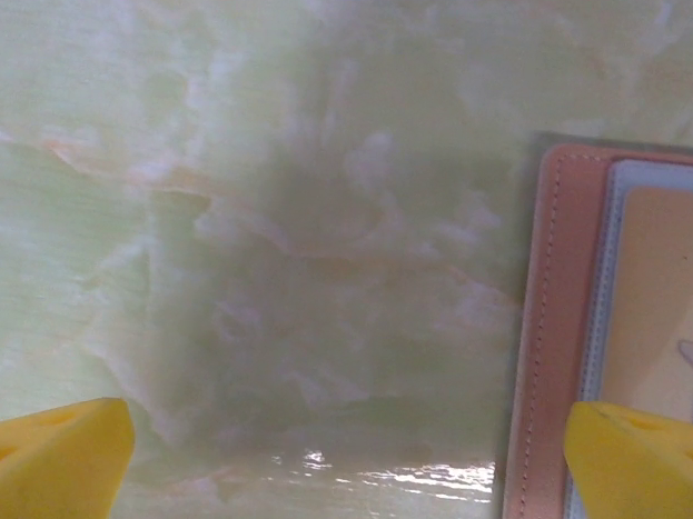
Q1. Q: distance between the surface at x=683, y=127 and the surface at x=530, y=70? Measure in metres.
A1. 0.043 m.

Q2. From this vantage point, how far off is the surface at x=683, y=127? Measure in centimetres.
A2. 11.3 cm.

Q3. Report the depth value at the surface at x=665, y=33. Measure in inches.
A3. 4.4 in.

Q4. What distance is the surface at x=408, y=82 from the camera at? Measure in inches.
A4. 4.4 in.

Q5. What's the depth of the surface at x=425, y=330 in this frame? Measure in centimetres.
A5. 11.3 cm.

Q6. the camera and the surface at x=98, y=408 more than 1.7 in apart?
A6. Yes.

